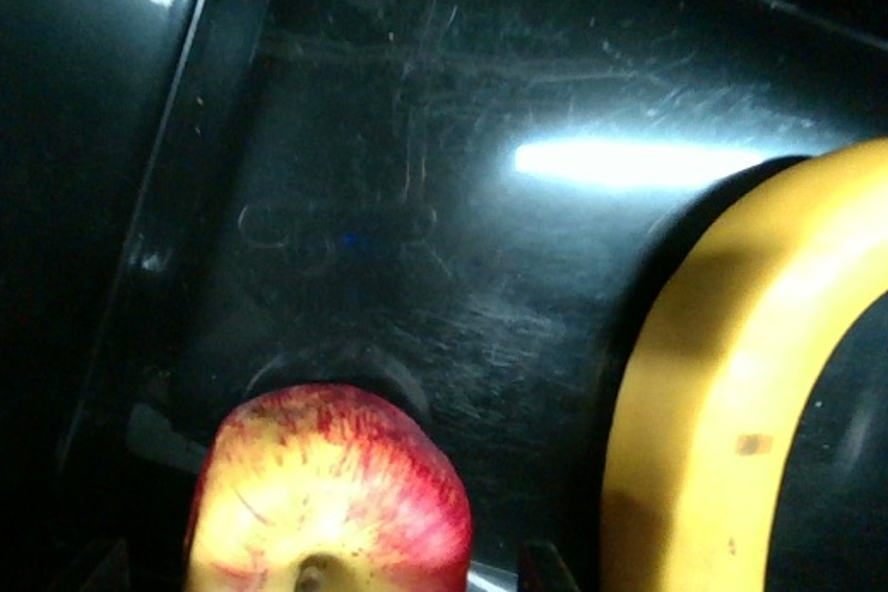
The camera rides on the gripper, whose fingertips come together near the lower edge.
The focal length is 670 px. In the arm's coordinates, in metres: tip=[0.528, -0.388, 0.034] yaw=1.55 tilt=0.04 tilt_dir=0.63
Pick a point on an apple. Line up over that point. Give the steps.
Apple: at (331, 527)
Going straight down, the gripper lands at: (323, 579)
Error right in the image ~ 0.003 m
Error up in the image ~ 0.025 m
Image right, in the arm's axes = (cos(yaw), sin(yaw)) = (cos(1.55), sin(1.55)) = (0.021, 1.000)
Image up, in the arm's axes = (-sin(yaw), cos(yaw)) = (-1.000, 0.021)
Move = error right * image right + error up * image up = 0.003 * (0.021, 1.000) + 0.025 * (-1.000, 0.021) = (-0.025, 0.004) m
Goal = tip + move = (0.528, -0.388) + (-0.025, 0.004) = (0.503, -0.384) m
Length of the move = sqrt((-0.025)**2 + 0.004**2) = 0.025 m
Lined up already (within 0.02 m)? 0.025 >= 0.02, so no
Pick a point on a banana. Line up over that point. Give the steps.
Banana: at (745, 325)
Going straight down, the gripper lands at: (323, 579)
Error right in the image ~ 0.102 m
Error up in the image ~ 0.061 m
Image right, in the arm's axes = (cos(yaw), sin(yaw)) = (cos(1.55), sin(1.55)) = (0.021, 1.000)
Image up, in the arm's axes = (-sin(yaw), cos(yaw)) = (-1.000, 0.021)
Move = error right * image right + error up * image up = 0.102 * (0.021, 1.000) + 0.061 * (-1.000, 0.021) = (-0.059, 0.103) m
Goal = tip + move = (0.528, -0.388) + (-0.059, 0.103) = (0.469, -0.285) m
Length of the move = sqrt((-0.059)**2 + 0.103**2) = 0.119 m
Lined up already (within 0.02 m)? 0.119 >= 0.02, so no
